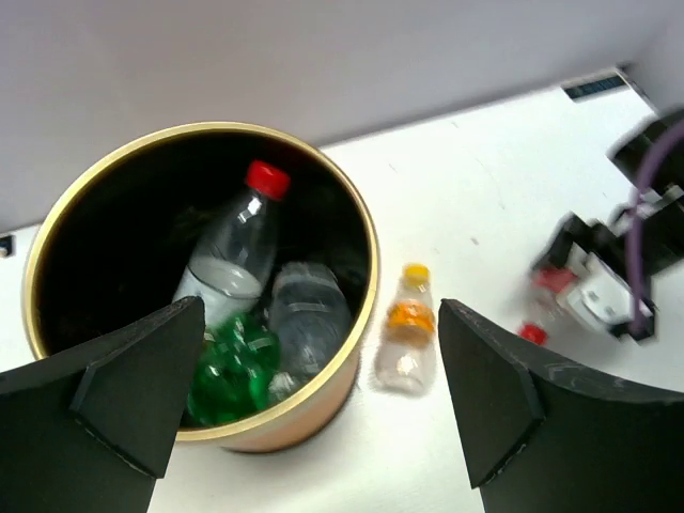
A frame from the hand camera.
Which way should the wrist shift in the image, left or right, to go from hovering above the yellow-capped bottle located at x=404, y=363 to hovering above the green bottle located at x=238, y=363? -> left
After swapping the yellow-capped bottle located at x=404, y=363 with the green bottle located at x=238, y=363, is the yellow-capped bottle located at x=404, y=363 on the right or left side of the green bottle located at x=238, y=363, as seen by the camera? -> left
Suppose one were moved onto the camera's line of sight to the other, both keeping their distances. Which of the yellow-capped bottle located at x=404, y=363 or the green bottle located at x=238, y=363 would be blocked? -> the yellow-capped bottle
